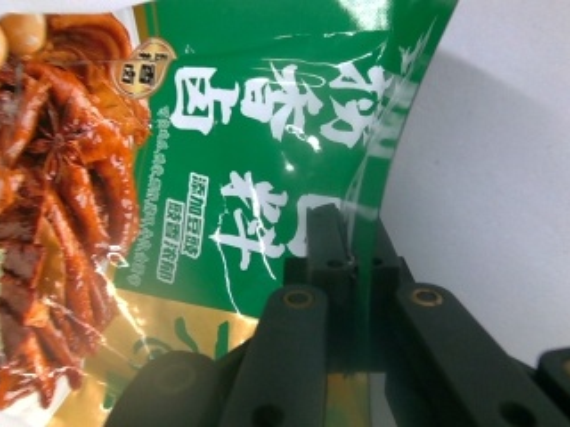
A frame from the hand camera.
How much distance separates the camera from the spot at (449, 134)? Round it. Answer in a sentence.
The range from the camera to the spot at (449, 134) is 12 centimeters.
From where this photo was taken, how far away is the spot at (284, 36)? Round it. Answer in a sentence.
The photo places the spot at (284, 36) at a depth of 11 centimeters.
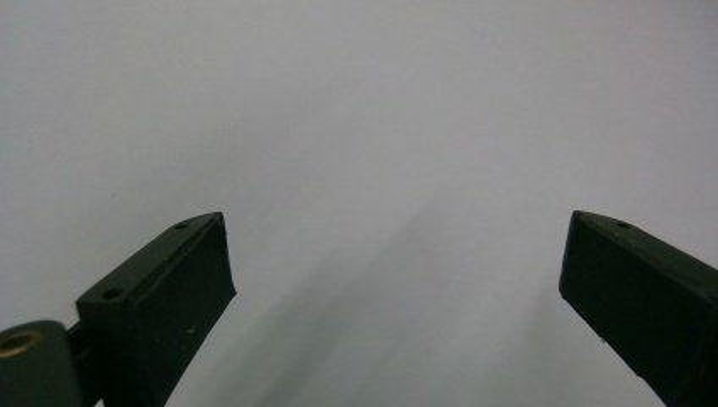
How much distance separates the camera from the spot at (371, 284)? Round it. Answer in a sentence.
The range from the camera to the spot at (371, 284) is 14 centimeters.
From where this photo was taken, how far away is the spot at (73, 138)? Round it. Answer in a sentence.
The photo places the spot at (73, 138) at a depth of 16 centimeters.
